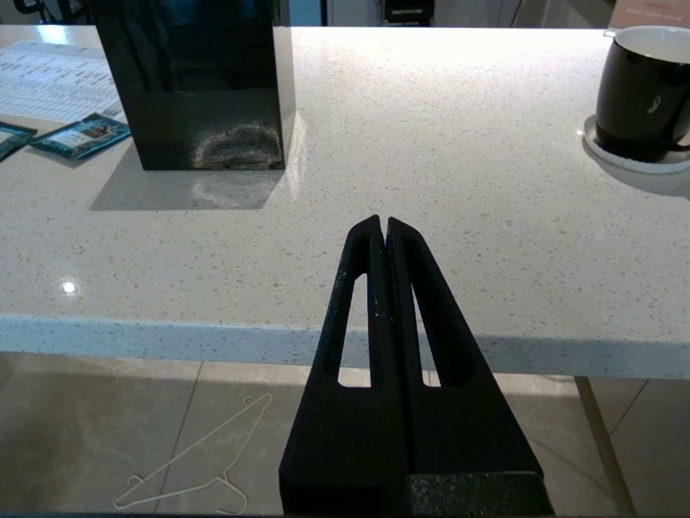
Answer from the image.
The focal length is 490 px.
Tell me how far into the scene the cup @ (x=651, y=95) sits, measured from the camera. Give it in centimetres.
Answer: ~40.8 cm
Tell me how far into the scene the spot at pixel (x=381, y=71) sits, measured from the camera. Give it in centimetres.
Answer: ~63.0 cm
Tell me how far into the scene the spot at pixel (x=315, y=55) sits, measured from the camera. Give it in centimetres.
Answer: ~67.5 cm
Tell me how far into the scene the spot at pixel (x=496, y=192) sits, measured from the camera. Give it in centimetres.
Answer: ~42.6 cm
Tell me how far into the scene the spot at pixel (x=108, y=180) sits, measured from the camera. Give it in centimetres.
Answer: ~44.9 cm
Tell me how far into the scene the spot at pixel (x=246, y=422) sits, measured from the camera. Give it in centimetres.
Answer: ~124.8 cm
